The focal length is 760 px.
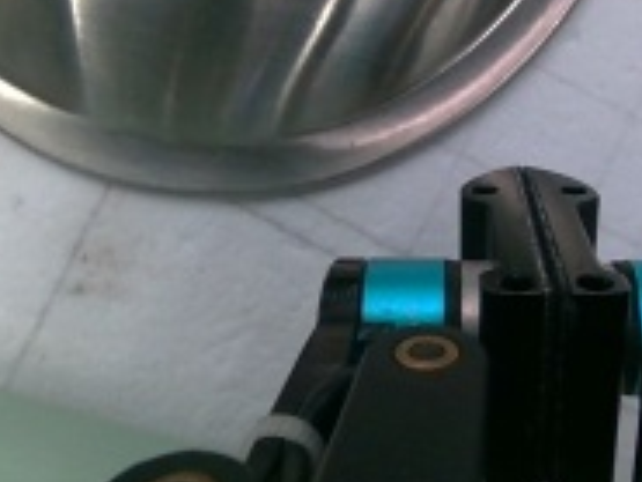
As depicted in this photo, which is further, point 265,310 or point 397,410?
point 265,310

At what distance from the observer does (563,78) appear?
125 millimetres

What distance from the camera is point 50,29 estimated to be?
0.14m

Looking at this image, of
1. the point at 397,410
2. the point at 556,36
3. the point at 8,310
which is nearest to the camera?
the point at 397,410

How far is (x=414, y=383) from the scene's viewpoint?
0.07 metres

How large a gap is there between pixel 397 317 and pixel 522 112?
6.0 cm

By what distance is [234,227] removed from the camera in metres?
0.14

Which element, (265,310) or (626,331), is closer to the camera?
(626,331)

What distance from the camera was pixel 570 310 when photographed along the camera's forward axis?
0.07 metres

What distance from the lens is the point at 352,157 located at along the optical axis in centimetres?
13.1

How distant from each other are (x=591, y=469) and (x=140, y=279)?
9.0 centimetres

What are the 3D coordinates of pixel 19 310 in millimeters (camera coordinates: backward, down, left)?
(-147, 12, 53)

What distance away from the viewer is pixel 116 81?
0.14 meters

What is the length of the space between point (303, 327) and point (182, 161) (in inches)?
1.42

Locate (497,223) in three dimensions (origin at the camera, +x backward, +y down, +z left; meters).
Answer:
(-0.090, -0.002, -0.022)

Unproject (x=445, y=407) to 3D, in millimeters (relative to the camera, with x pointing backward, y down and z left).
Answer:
(-63, 14, -11)

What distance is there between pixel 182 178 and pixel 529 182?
6.5 cm

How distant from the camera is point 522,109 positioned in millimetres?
127

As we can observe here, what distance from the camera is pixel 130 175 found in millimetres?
140

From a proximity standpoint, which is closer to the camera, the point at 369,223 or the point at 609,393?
the point at 609,393

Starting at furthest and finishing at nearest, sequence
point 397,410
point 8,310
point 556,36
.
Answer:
point 8,310 > point 556,36 > point 397,410

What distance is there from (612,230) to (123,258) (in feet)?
0.28
